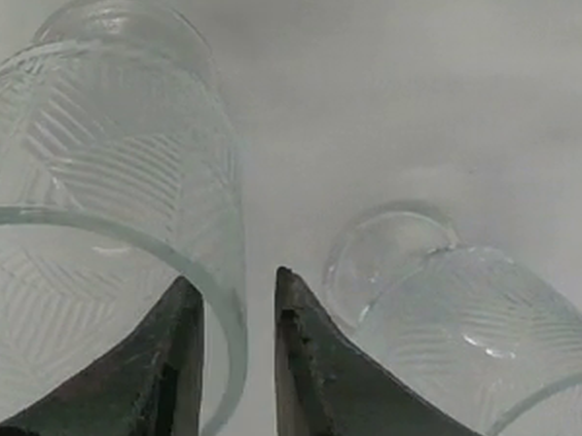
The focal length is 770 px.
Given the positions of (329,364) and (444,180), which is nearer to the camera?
(329,364)

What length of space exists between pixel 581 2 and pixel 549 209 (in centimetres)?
7.8

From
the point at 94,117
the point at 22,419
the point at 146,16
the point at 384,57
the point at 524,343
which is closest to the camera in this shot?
the point at 22,419

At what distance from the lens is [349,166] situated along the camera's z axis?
0.870 ft

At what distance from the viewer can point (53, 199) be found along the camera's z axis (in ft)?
0.42

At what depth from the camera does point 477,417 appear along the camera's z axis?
0.18 meters

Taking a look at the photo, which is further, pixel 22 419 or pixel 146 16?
pixel 146 16

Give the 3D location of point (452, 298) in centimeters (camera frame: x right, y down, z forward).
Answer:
(4.5, 2.2, 21.7)

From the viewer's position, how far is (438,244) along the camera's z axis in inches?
11.39

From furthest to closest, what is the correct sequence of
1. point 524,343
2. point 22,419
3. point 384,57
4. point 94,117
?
1. point 384,57
2. point 524,343
3. point 94,117
4. point 22,419

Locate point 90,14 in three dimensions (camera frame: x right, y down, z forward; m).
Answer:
(-0.059, -0.060, 0.220)

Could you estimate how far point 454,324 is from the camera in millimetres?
207

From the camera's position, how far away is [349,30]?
245 millimetres

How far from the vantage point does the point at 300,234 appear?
0.27 meters

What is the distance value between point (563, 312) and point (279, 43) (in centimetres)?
11.6

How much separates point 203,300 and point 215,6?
4.52 inches

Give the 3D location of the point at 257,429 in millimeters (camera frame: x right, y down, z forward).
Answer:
(-13, 82, 301)

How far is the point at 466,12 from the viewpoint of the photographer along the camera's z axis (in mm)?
254

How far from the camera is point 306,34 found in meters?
0.24

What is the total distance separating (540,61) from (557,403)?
0.13 metres

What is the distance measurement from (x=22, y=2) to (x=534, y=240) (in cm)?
20.6

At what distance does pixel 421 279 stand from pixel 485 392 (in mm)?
54

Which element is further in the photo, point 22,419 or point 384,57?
point 384,57
